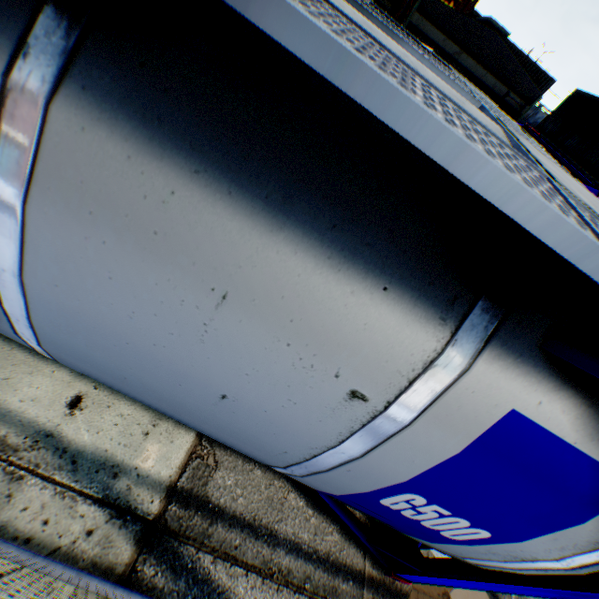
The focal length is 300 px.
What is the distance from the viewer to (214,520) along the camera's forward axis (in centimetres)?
249

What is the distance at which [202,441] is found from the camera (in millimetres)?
2781

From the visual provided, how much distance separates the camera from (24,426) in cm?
227

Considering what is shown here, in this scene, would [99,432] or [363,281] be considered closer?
[363,281]

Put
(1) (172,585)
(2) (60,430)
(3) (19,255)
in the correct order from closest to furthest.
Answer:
(3) (19,255)
(1) (172,585)
(2) (60,430)

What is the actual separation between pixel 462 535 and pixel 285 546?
1.61 meters

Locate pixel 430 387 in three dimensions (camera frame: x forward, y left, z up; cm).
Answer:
(117, -51, -35)

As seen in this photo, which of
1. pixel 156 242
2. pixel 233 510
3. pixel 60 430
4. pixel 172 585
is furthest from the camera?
pixel 233 510

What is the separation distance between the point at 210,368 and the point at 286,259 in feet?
1.96

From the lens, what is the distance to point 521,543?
5.19ft

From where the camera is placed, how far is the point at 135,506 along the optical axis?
2.30 meters

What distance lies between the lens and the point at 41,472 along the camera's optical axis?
2.17 metres

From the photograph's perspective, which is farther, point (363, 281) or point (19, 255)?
point (19, 255)

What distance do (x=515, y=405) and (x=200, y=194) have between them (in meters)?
1.40

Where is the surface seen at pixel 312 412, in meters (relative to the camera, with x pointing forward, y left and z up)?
(1.31, -0.06, -0.49)

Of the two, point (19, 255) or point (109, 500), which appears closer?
point (19, 255)

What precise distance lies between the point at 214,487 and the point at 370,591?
172 cm

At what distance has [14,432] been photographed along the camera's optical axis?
2.22 m

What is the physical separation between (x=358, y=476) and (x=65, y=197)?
1757mm

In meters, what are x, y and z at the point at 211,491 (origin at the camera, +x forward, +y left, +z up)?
(2.59, 0.76, -1.66)

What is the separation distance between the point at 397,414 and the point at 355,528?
7.49ft

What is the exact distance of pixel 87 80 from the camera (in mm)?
880

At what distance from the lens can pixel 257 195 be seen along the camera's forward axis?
970 millimetres
